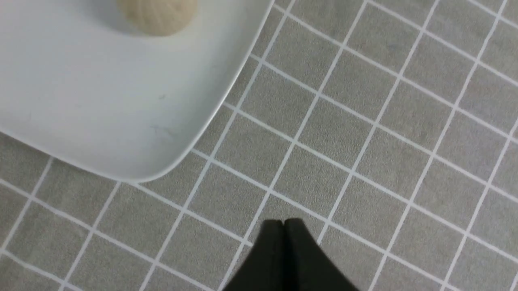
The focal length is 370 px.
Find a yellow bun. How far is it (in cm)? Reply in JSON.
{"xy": [160, 16], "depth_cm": 23.4}
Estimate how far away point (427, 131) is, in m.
0.284
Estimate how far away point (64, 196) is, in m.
0.261
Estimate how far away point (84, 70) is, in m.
0.257
